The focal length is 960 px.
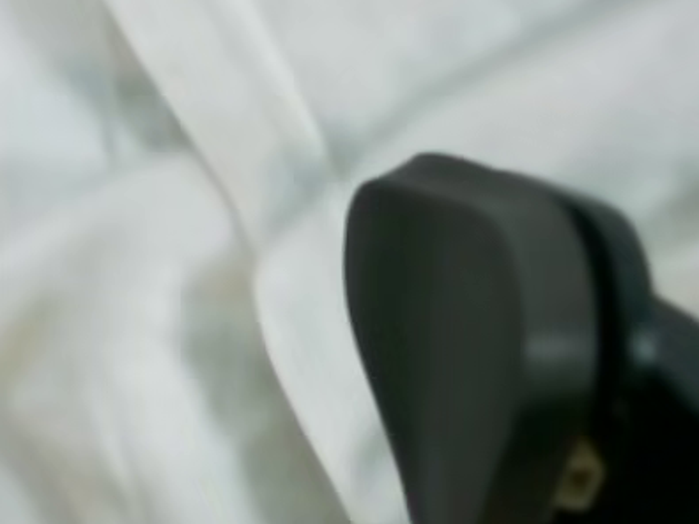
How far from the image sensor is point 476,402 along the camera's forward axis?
85 millimetres

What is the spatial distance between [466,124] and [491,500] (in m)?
0.09

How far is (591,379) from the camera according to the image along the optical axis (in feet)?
0.26

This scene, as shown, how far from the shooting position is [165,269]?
0.592 feet

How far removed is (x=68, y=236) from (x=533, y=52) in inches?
3.58

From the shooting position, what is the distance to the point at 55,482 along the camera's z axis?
0.20 metres

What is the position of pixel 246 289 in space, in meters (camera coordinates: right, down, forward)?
(-0.020, 0.005, 0.180)

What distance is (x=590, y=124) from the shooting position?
0.529 feet

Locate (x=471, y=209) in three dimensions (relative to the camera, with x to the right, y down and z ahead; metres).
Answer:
(0.010, -0.004, 0.085)

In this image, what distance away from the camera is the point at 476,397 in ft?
0.28

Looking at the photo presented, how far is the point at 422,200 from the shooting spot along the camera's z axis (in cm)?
9.4

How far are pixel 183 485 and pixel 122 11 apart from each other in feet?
0.29

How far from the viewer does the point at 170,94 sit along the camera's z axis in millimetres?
169

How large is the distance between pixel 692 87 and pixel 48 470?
139mm

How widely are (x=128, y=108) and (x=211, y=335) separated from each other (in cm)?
4.6

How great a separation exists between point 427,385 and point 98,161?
10.6 cm

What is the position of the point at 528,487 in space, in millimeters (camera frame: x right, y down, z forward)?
(14, 19, 82)

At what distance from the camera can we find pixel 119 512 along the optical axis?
0.19 m
